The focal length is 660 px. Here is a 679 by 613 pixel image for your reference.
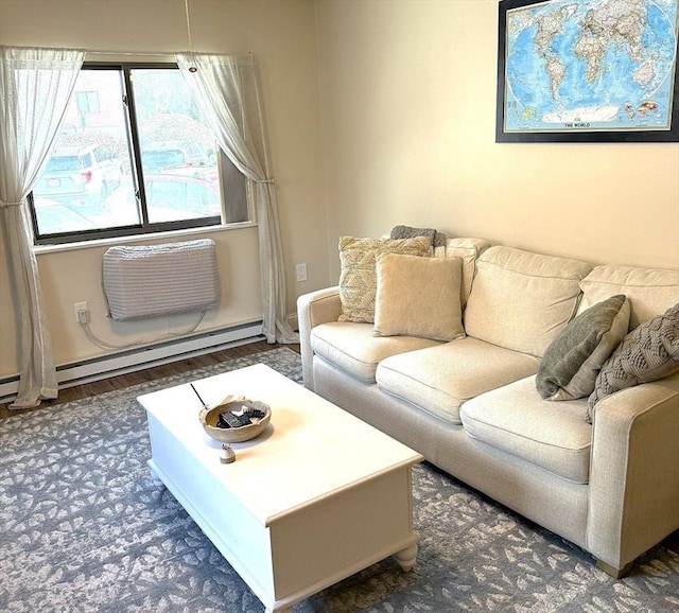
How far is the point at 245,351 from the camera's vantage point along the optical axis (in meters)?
4.58

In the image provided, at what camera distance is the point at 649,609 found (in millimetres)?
2020

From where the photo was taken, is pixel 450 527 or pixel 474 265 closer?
pixel 450 527

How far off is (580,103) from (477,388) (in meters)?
1.44

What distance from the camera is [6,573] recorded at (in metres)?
2.35

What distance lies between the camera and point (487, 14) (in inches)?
133

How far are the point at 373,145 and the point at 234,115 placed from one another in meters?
0.95

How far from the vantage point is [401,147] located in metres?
4.15

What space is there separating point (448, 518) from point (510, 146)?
1938 millimetres

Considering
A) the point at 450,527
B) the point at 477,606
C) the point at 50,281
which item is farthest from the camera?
the point at 50,281

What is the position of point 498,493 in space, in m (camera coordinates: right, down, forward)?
(0.61, 0.72, 2.51)

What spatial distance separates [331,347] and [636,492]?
64.7 inches

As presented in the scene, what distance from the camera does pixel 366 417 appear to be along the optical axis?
3.19m

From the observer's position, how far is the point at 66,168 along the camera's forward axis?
400 cm

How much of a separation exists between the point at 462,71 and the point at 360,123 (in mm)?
998

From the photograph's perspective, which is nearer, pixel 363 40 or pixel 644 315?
pixel 644 315

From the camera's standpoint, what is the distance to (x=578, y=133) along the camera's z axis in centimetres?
307

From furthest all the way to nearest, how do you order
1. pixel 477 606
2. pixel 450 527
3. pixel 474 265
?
pixel 474 265
pixel 450 527
pixel 477 606

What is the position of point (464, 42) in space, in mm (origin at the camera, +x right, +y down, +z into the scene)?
(674, -1426, 3551)

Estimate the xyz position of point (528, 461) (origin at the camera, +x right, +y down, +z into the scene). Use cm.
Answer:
(67, 55, 232)

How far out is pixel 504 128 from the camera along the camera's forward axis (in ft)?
11.2

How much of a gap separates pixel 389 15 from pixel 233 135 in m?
1.25

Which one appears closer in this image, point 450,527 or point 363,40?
point 450,527
